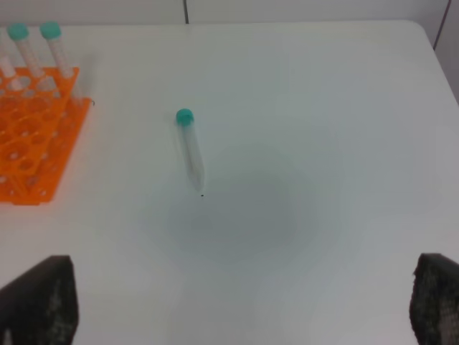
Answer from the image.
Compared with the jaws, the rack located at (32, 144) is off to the left.
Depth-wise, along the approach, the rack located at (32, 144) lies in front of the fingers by 0.338 m.
